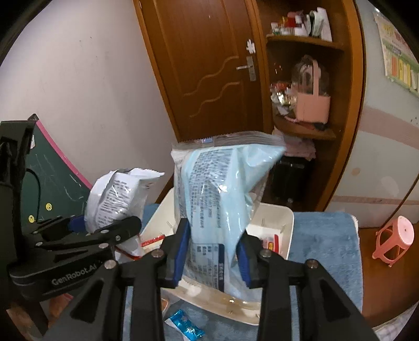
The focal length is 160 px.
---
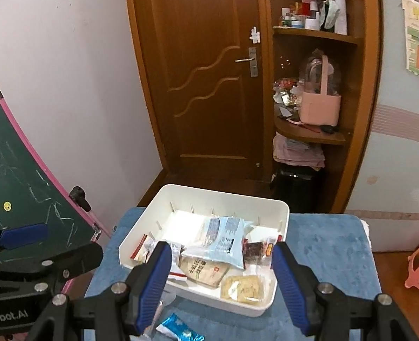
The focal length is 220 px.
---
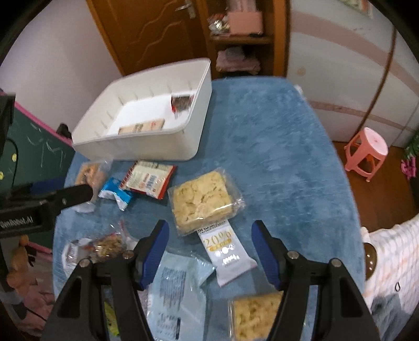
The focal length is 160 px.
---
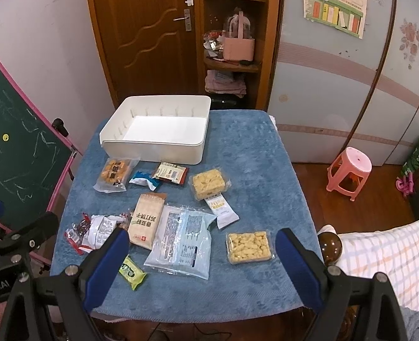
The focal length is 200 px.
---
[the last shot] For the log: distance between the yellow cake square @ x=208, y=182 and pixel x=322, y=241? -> Straight line: 41.1 cm.
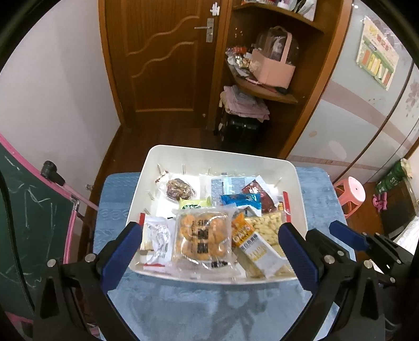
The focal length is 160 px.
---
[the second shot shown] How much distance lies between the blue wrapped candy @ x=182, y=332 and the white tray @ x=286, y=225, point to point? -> Straight line: 28.5 cm.
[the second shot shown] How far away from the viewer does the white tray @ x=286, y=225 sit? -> Maybe 39.3 cm.
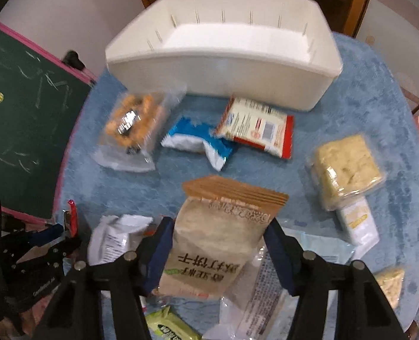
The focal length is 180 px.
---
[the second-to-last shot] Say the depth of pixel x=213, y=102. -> 128.3 cm, roughly.
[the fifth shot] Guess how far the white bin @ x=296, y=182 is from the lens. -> Estimated at 30.7 cm.
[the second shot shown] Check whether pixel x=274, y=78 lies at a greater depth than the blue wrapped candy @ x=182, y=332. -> Yep
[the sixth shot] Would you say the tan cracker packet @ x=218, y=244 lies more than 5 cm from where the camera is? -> Yep
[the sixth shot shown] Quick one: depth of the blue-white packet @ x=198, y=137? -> That's 19.4 cm.
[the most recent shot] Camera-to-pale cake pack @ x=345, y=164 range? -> Close to 13.7 cm.
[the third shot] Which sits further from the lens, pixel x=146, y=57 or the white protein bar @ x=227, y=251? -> Pixel x=146, y=57 is further.
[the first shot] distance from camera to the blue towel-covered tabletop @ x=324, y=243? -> Depth: 30.0 cm.
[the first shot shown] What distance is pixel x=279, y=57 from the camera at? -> That's 77.2 cm.
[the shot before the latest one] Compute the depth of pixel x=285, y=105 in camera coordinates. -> About 77.0 cm from the camera.
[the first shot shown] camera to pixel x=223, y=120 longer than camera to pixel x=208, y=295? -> Yep
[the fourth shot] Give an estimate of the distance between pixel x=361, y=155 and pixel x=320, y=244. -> Approximately 104.9 cm.
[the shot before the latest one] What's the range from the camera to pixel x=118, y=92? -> It's 113.0 cm away.
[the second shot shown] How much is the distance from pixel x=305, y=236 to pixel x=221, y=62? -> Somewhere around 116.7 cm.
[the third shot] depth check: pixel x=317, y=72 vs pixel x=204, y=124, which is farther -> Pixel x=317, y=72 is the farther one.
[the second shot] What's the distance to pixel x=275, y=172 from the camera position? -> I'd estimate 123.7 cm.
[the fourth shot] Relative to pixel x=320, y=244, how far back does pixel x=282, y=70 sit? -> Looks like 38.1 cm.
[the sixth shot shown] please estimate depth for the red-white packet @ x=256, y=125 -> About 19.0 cm.
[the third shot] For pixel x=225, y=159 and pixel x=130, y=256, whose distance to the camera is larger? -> It's pixel x=225, y=159.
